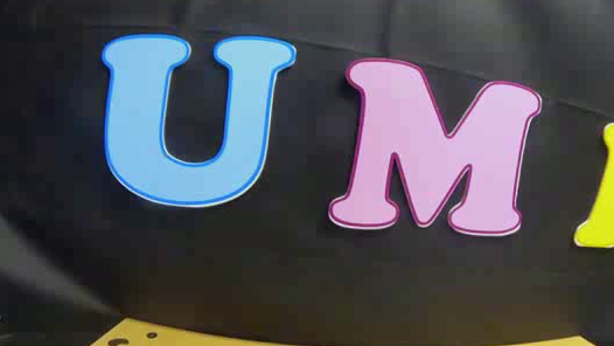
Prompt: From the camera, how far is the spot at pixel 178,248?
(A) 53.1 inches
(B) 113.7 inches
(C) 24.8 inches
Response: C

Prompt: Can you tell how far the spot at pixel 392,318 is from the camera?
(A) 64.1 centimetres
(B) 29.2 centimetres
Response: A

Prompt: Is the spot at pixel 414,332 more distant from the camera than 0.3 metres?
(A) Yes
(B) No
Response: A

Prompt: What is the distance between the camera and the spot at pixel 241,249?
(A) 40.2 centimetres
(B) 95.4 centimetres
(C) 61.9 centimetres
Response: C

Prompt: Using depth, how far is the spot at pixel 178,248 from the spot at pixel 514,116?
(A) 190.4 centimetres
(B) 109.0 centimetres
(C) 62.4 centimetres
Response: C

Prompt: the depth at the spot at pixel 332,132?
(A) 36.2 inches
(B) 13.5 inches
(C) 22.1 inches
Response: C

